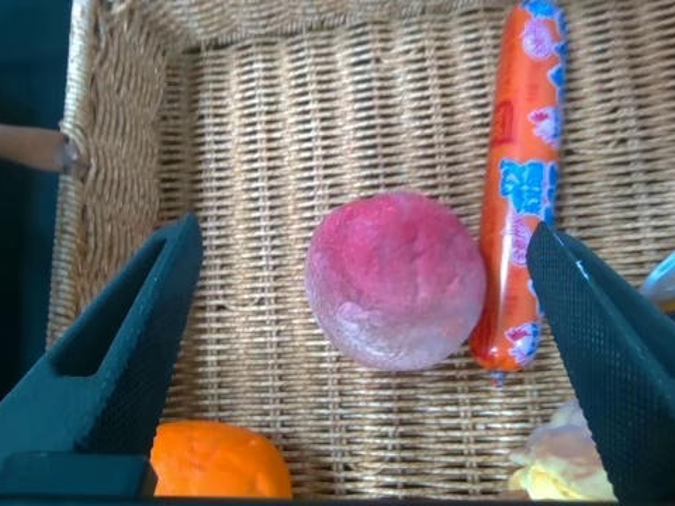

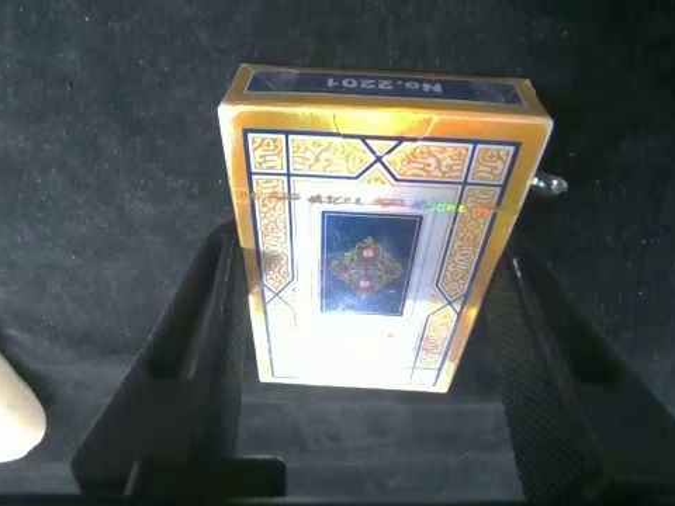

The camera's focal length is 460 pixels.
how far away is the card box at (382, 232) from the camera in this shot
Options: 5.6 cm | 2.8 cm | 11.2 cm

11.2 cm

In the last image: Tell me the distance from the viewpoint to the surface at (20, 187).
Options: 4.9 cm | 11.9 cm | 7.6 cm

11.9 cm

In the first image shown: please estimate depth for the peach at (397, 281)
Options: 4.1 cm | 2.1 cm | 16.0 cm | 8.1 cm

16.0 cm

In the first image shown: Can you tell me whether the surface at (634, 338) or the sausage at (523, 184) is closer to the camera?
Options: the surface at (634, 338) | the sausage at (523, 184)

the surface at (634, 338)

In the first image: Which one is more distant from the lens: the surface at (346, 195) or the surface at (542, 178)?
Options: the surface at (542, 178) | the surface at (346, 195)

the surface at (346, 195)

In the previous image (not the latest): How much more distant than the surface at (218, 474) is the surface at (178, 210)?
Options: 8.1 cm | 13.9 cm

8.1 cm

